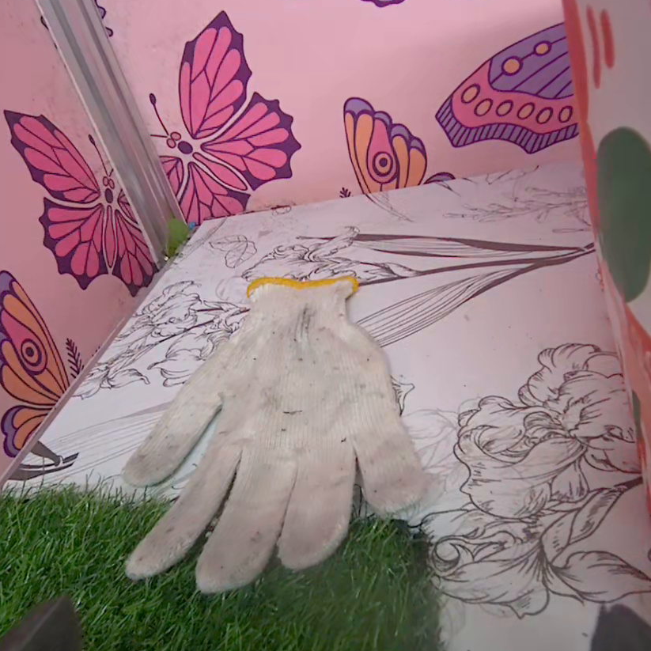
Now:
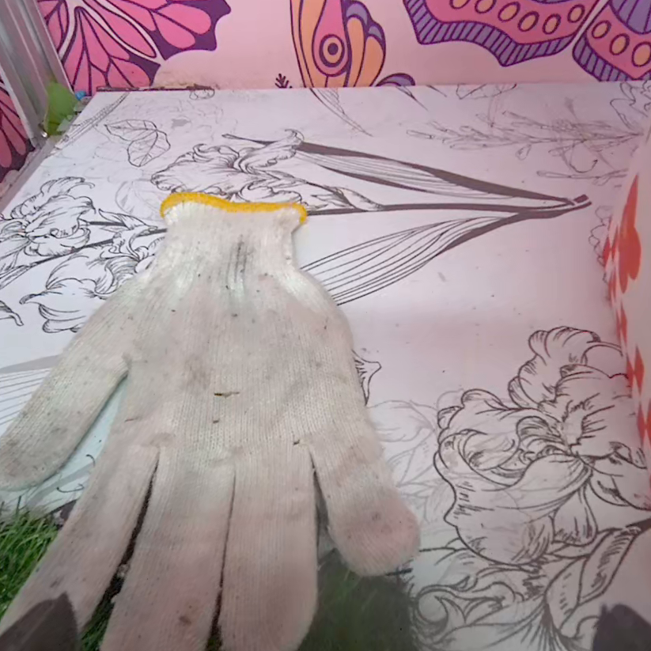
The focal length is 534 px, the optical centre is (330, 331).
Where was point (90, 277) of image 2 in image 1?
[197, 347]
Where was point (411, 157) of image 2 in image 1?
[446, 233]
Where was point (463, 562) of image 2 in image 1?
[474, 519]
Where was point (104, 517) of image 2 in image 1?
[203, 493]
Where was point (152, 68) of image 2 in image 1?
[244, 198]
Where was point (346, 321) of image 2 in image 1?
[386, 355]
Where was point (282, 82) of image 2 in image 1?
[345, 193]
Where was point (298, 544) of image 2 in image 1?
[338, 500]
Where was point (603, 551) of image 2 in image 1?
[593, 505]
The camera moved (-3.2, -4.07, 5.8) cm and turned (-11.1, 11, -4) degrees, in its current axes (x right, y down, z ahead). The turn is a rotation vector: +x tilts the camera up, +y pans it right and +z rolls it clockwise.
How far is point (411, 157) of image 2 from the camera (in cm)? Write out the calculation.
Match in image 1: (446, 233)
Lens distortion: small, but non-square pixels can throw off triangulation
Depth by eye ≈ 32.5 cm
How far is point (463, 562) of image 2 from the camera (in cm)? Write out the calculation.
Match in image 1: (474, 519)
Lens distortion: small, but non-square pixels can throw off triangulation
Depth by eye ≈ 17.3 cm
